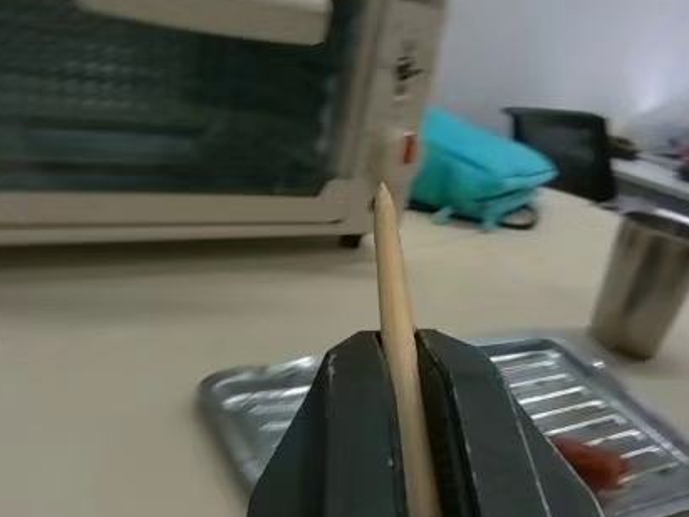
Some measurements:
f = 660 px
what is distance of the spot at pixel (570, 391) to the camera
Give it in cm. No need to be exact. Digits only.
37
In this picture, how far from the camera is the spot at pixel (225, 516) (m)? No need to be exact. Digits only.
0.23
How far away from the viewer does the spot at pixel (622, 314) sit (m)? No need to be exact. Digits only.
0.45
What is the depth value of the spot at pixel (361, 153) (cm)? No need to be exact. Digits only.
49
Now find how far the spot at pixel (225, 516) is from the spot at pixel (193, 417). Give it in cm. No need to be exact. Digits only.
6
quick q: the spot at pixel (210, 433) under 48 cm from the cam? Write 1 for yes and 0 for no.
1
